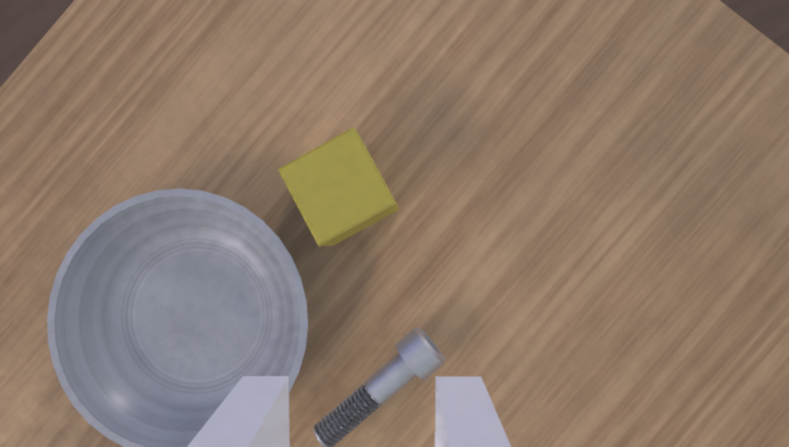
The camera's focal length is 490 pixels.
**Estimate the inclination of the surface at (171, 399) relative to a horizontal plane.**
34 deg

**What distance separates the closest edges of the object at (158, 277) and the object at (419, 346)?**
0.8 in

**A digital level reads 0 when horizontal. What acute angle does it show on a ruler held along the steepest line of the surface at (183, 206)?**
55 deg

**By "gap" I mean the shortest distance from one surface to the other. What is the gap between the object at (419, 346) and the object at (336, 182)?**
1.8 in

